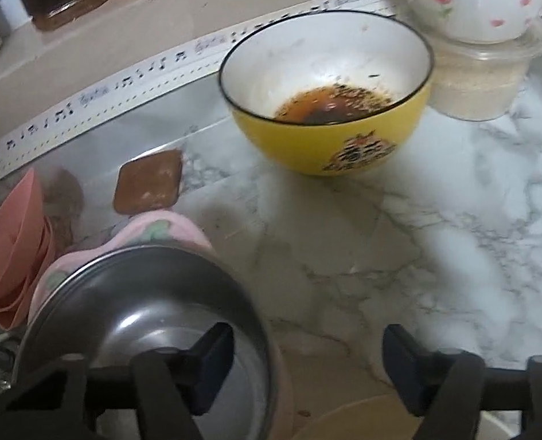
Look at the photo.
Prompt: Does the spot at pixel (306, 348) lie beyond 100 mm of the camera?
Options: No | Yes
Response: Yes

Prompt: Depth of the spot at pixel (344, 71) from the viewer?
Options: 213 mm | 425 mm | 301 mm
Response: 301 mm

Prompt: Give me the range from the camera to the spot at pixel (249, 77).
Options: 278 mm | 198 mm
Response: 278 mm

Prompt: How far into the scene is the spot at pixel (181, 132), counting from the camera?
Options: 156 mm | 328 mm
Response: 328 mm

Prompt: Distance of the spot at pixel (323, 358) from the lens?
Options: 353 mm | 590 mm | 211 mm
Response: 211 mm

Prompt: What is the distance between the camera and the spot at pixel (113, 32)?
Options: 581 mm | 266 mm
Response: 266 mm

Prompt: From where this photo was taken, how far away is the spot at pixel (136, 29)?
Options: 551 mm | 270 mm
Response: 270 mm

